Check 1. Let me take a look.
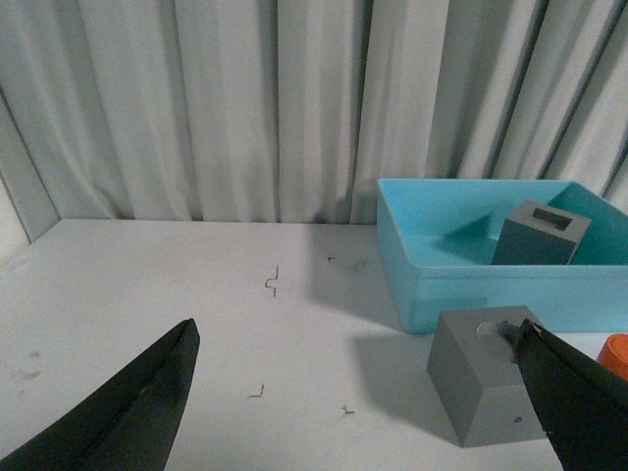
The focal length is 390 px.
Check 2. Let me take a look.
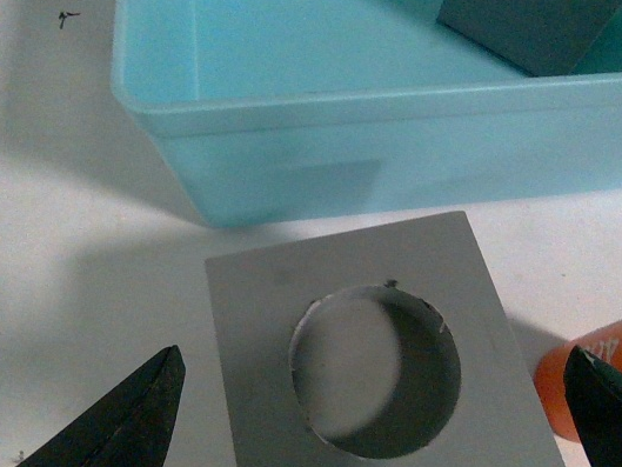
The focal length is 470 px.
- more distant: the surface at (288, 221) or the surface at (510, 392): surface at (288, 221)
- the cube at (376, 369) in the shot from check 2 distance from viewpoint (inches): 5.7
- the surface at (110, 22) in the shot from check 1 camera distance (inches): 19.1
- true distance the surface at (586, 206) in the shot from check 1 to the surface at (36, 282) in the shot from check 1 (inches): 31.2
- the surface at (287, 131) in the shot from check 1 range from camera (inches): 22.5
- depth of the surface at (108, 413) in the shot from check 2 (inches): 3.0
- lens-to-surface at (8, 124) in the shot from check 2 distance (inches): 10.2
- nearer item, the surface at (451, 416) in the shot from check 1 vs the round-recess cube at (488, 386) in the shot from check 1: round-recess cube at (488, 386) in the shot from check 1
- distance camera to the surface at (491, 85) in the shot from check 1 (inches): 21.6
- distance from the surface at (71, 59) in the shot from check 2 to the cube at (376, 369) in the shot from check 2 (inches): 10.1
